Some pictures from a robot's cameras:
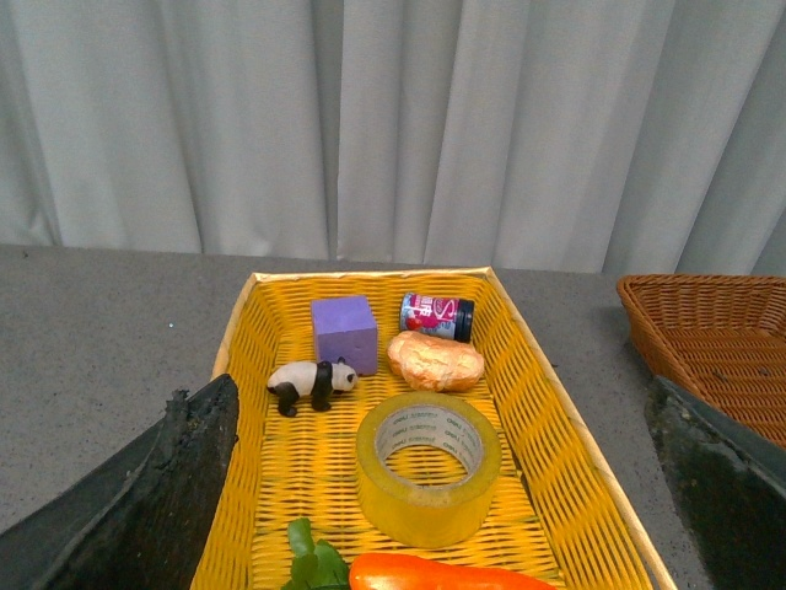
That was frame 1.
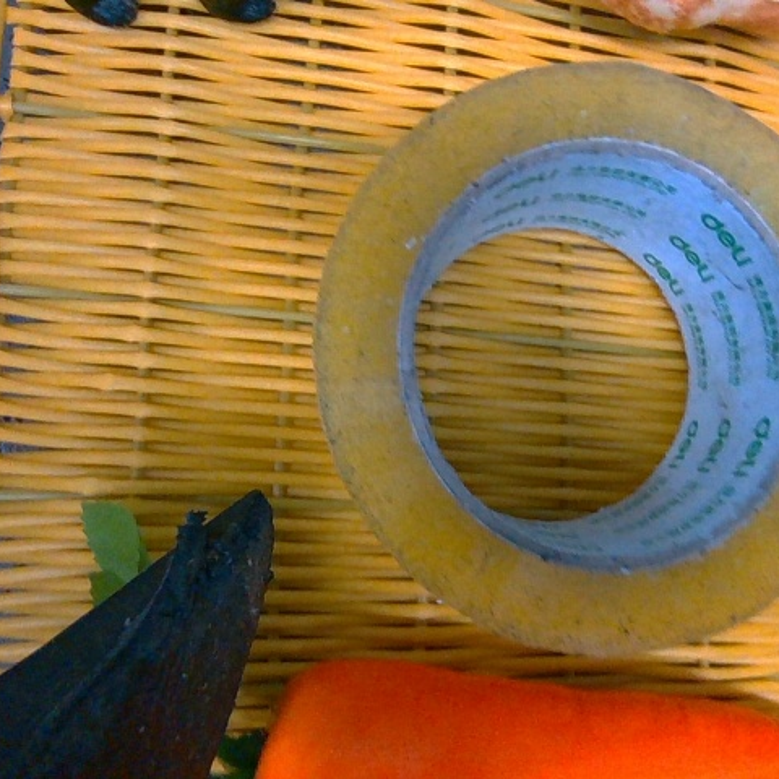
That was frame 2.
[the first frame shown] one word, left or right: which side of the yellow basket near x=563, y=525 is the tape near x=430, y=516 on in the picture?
left

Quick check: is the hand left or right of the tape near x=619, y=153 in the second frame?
left

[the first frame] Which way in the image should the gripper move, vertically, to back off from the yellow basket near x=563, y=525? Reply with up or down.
up

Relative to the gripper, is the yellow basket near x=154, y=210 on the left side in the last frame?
yes

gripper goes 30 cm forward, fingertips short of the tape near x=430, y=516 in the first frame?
no

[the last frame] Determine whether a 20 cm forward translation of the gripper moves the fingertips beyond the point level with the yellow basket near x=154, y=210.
yes

